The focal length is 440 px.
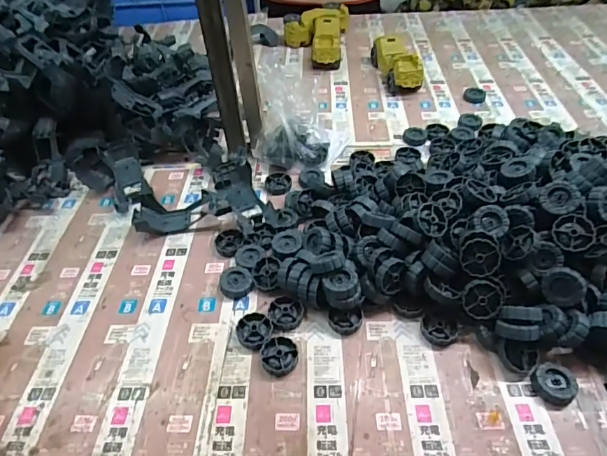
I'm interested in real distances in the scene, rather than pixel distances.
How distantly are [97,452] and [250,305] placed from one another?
20.3cm

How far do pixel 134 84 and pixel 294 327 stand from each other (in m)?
0.494

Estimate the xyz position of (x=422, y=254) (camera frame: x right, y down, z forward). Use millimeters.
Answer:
(132, 30, 491)

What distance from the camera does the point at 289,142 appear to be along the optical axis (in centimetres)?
66.4

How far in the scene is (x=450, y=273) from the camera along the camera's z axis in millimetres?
469

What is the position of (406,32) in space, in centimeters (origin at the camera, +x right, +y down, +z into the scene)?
(24.3, -46.1, 104.0)

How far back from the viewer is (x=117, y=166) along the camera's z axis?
0.706 meters

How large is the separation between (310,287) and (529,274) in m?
0.234

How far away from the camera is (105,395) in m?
0.449

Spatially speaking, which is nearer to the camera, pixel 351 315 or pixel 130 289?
pixel 351 315

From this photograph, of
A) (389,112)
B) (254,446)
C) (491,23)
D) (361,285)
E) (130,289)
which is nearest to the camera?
(254,446)

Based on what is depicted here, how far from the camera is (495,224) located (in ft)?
1.587

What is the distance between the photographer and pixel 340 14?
3.300 feet

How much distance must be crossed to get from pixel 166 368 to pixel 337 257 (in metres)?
0.216

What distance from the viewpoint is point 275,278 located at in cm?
51.5

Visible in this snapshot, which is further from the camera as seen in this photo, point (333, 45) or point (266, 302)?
point (333, 45)

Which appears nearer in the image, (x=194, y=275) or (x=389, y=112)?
(x=194, y=275)

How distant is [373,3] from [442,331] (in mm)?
1009

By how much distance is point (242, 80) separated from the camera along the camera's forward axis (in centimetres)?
61.2

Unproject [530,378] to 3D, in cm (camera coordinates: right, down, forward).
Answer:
(22.7, 15.0, 44.1)

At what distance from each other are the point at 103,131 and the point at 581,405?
0.761 metres

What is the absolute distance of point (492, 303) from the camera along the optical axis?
18.07 inches

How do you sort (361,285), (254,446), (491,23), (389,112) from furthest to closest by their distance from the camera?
(491,23) → (389,112) → (361,285) → (254,446)
